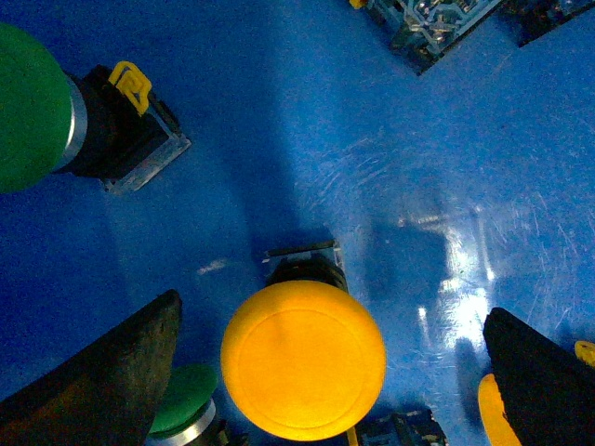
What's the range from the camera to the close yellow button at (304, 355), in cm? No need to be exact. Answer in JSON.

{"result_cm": 8}

